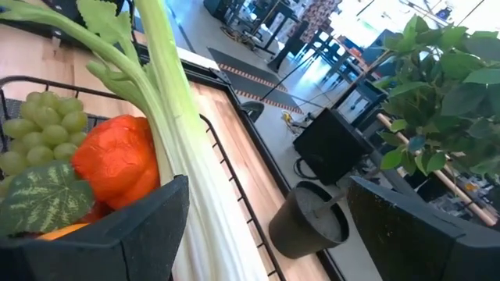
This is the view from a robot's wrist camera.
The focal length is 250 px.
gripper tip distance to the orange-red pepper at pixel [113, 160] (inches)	5.1
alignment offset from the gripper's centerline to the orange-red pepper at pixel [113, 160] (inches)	left 4.2 and down 0.8
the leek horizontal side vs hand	left
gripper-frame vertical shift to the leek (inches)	down 2.7
